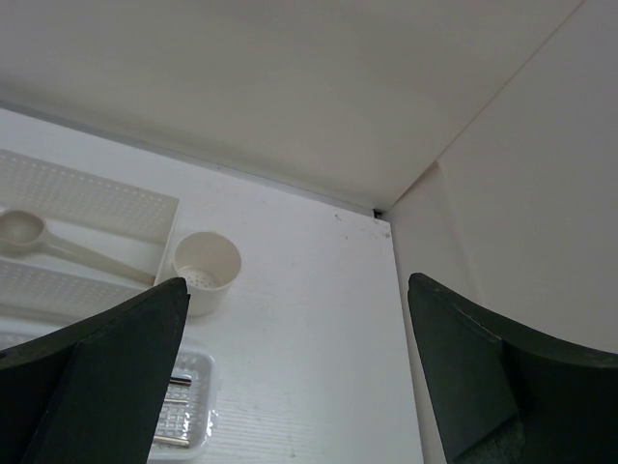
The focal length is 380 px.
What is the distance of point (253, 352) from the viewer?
468 millimetres

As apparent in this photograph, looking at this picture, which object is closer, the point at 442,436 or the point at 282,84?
the point at 442,436

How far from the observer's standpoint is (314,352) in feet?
1.648

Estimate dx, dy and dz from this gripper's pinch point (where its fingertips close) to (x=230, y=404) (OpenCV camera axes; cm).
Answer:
(-8.5, 17.0, 27.5)

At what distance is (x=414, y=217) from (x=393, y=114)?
0.615 ft

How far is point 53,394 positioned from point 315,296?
1.596 ft

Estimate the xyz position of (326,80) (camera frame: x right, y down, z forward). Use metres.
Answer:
(0.021, -0.207, 0.512)

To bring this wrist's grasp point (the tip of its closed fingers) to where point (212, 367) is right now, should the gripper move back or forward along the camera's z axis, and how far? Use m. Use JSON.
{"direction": "forward", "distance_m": 0.286}

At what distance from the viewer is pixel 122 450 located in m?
0.097

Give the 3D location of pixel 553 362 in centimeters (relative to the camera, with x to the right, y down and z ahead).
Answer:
(4.0, 2.1, 6.3)

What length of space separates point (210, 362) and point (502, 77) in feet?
1.706

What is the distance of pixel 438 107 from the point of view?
547mm

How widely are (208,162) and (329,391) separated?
39.5 centimetres

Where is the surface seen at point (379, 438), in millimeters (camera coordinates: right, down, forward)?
(86, 254, 473)

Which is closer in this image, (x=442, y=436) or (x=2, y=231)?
(x=442, y=436)

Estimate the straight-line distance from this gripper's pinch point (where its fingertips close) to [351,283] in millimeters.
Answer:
451

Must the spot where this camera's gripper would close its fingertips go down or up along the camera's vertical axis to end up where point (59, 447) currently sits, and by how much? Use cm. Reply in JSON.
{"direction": "down", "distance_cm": 2.2}

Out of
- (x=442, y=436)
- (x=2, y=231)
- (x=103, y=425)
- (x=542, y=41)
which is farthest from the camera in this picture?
(x=542, y=41)

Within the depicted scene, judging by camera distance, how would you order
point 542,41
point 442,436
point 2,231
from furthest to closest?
1. point 542,41
2. point 2,231
3. point 442,436

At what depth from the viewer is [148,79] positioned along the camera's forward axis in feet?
1.675

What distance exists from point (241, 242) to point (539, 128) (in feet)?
1.350

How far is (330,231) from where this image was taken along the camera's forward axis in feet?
2.082

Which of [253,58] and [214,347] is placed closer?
[214,347]

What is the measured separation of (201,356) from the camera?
438 mm

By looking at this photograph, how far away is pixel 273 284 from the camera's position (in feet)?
1.750

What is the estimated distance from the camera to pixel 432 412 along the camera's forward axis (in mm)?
504

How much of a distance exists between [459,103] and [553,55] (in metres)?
0.122
